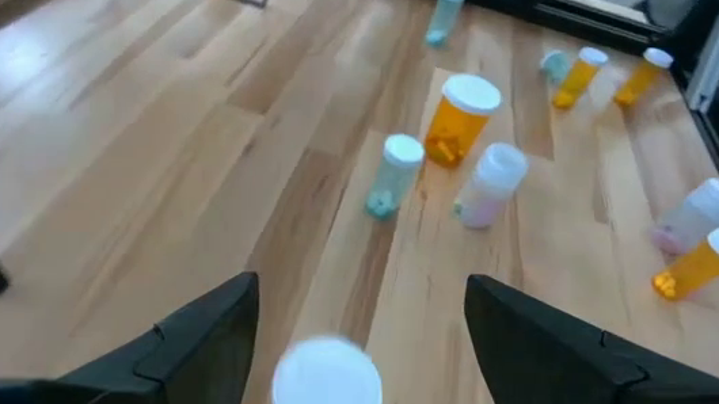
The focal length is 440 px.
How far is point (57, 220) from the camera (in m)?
0.29
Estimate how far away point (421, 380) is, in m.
0.27
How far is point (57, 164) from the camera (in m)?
0.31
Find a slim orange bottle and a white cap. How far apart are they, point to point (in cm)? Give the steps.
Slim orange bottle: pixel (592, 58), depth ≈ 43.7 cm
White cap: pixel (326, 387), depth ≈ 17.7 cm
Difference across the image ≈ 34.9 cm
Depth difference = 43.7 - 17.7 = 26.0 cm
Total distance = √(difference across the image² + depth difference²) = √(34.9² + 26.0²) = 43.5 cm
